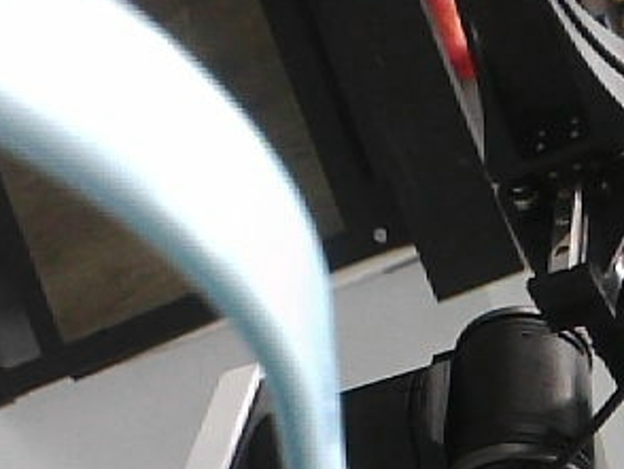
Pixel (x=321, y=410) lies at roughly 9 centimeters from the camera.
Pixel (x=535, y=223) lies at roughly 36 centimeters from the camera.
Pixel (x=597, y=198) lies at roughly 35 centimeters from the camera.
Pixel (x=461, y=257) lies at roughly 112 centimeters from the camera.
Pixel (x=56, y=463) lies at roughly 158 centimeters from the camera.
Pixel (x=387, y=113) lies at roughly 112 centimeters from the camera.
